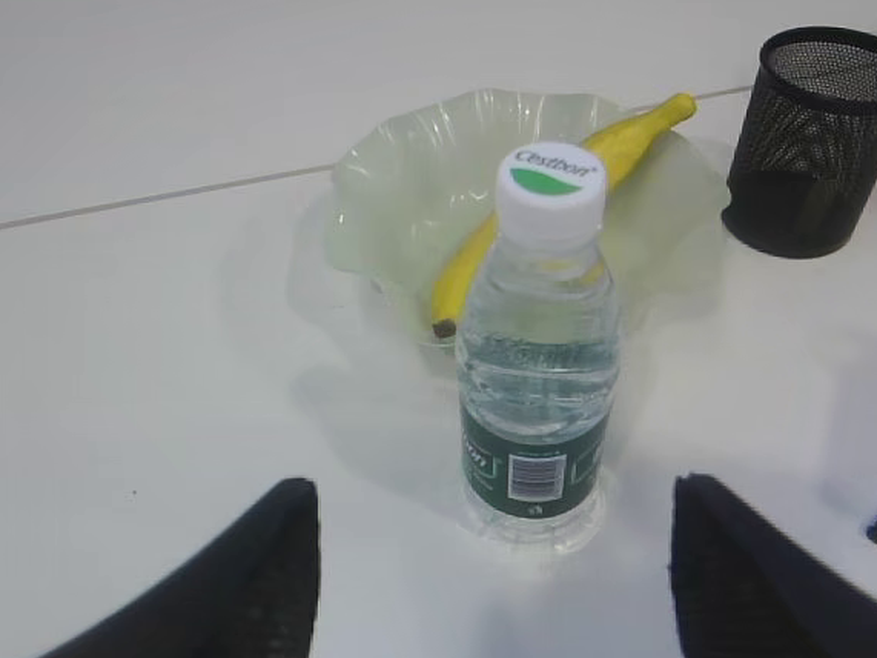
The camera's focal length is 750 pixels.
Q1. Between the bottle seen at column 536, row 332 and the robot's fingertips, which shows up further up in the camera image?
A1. The bottle seen at column 536, row 332

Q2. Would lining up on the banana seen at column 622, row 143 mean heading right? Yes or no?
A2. Yes

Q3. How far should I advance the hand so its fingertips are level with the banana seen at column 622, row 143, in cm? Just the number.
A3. 33.9

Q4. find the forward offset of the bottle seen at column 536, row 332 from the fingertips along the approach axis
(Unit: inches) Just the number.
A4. 4.8

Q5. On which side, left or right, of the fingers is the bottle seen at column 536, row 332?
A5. right

